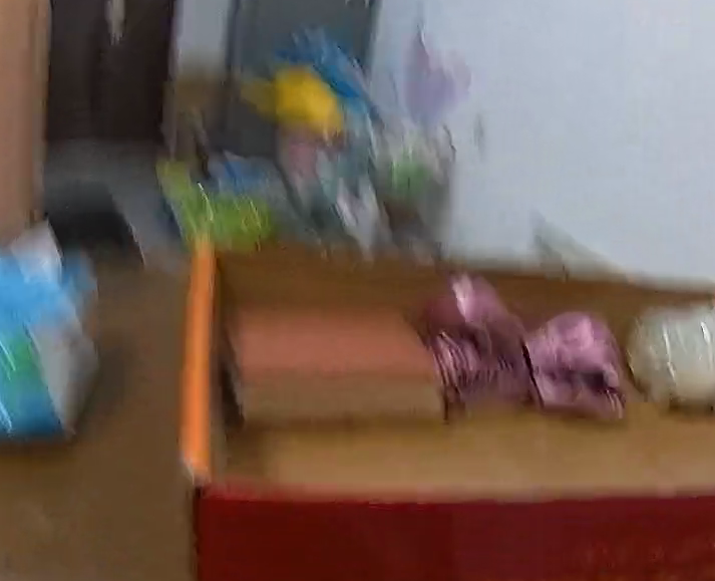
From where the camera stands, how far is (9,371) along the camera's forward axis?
30.3cm

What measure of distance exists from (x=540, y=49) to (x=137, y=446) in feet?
5.080

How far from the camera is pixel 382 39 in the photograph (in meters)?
2.807

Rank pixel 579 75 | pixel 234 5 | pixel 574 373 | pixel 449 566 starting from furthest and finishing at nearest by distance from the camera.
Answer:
1. pixel 234 5
2. pixel 579 75
3. pixel 574 373
4. pixel 449 566

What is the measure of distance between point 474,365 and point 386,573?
0.182 m

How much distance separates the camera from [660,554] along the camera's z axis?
0.225 meters

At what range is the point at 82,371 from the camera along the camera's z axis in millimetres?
363

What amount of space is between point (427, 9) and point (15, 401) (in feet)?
7.567

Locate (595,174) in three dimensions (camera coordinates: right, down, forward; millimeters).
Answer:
(460, -242, 1418)

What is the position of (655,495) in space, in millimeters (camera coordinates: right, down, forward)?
(93, 61, 213)

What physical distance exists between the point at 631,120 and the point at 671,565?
1.220 metres

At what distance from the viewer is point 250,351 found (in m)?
0.359

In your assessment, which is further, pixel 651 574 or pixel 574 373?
pixel 574 373

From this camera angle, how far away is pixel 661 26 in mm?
1214

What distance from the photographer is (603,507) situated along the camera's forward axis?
0.211 meters

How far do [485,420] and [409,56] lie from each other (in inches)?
89.78

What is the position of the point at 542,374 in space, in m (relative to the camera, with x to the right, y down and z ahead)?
(0.100, 0.044, 0.397)

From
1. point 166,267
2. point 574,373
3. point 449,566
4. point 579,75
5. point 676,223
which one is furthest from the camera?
point 579,75

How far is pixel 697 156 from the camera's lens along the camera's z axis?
1.125 m

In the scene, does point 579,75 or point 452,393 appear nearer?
point 452,393

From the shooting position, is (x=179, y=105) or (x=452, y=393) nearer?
(x=452, y=393)

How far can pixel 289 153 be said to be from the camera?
9.253 feet

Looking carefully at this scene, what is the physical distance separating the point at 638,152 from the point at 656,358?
38.53 inches
